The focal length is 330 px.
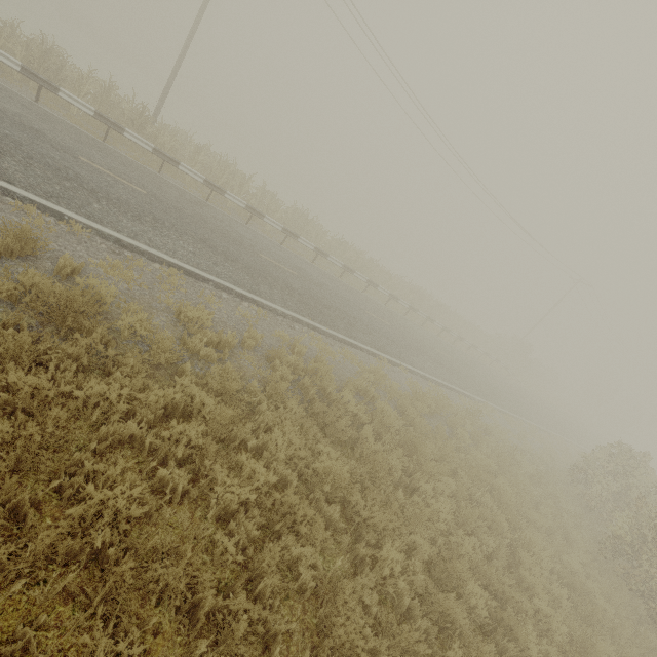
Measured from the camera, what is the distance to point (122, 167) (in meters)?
10.8

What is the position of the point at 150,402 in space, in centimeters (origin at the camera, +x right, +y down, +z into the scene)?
(-237, 99, 437)

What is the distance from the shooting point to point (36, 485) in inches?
132

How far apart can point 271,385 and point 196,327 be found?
1.81 metres

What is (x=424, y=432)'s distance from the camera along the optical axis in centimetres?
893

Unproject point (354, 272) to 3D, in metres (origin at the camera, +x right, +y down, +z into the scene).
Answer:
(1.51, -3.24, 19.00)

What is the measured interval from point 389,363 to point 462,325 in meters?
23.1

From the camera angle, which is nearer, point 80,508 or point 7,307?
point 80,508

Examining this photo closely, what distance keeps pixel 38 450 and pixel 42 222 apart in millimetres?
5196

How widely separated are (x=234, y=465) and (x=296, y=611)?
1.96m

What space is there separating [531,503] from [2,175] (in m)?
16.2

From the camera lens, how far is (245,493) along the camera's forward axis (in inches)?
169

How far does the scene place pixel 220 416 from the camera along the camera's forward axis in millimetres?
4777

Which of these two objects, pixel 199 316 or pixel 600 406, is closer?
pixel 199 316

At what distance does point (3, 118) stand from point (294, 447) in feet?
35.8

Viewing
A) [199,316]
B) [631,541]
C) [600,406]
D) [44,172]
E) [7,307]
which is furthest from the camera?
[600,406]

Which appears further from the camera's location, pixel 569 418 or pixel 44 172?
pixel 569 418

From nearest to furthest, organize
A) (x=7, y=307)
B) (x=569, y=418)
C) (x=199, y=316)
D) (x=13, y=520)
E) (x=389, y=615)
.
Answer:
1. (x=13, y=520)
2. (x=389, y=615)
3. (x=7, y=307)
4. (x=199, y=316)
5. (x=569, y=418)

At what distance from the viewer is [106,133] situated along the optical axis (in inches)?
482

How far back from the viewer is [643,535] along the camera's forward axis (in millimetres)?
9945
